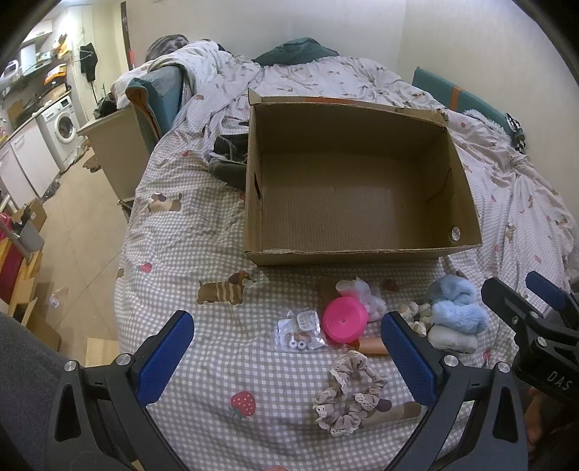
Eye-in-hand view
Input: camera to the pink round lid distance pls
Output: ~8.0 in.
